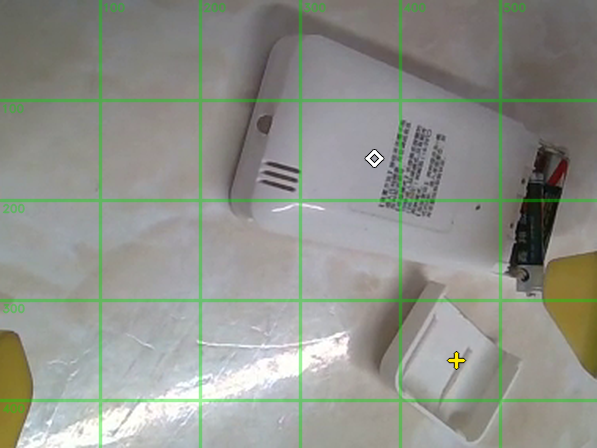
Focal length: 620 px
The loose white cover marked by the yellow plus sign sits 0.142 metres from the gripper's fingertips.
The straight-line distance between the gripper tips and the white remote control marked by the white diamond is 0.084 metres.
